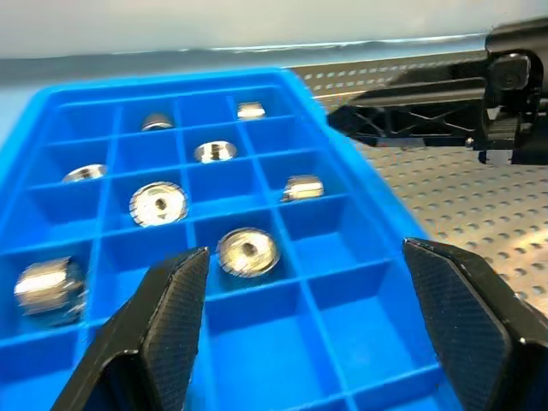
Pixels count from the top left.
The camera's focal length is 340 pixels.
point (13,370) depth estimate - 15.5 centimetres
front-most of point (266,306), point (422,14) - Point (266,306)
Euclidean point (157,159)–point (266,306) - 16.6 centimetres
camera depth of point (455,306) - 7.6 centimetres
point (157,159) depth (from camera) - 28.0 centimetres
